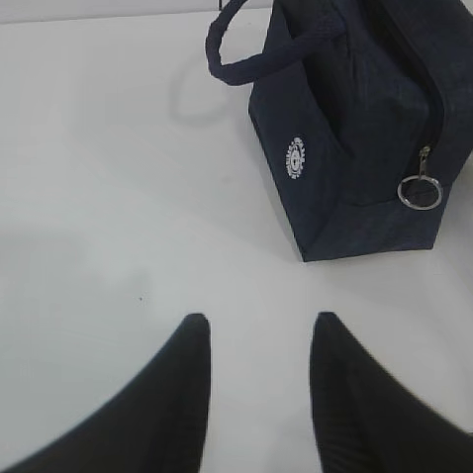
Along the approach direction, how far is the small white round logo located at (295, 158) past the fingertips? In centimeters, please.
28.5 centimeters.
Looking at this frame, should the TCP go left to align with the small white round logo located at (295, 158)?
No.
